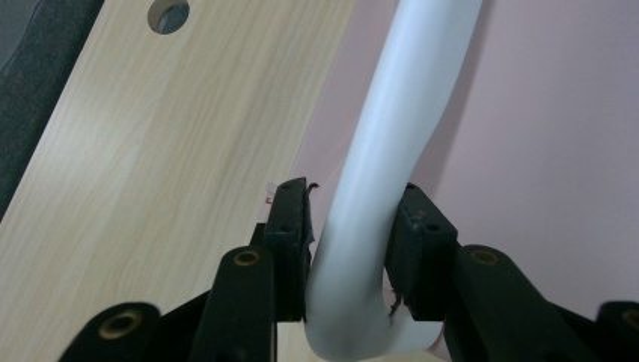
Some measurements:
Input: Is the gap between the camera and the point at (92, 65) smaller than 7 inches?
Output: No
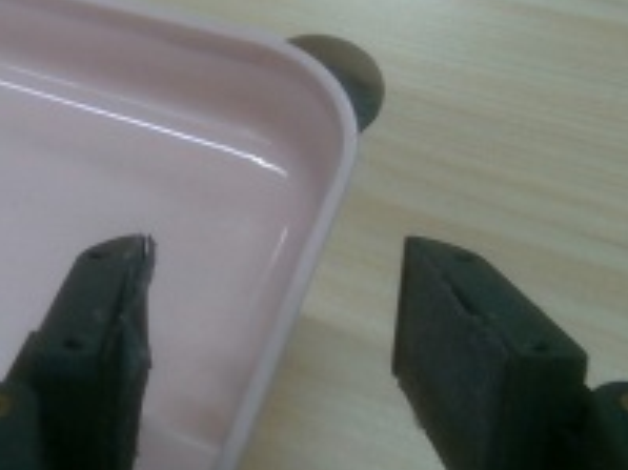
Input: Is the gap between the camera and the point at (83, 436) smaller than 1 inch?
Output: No
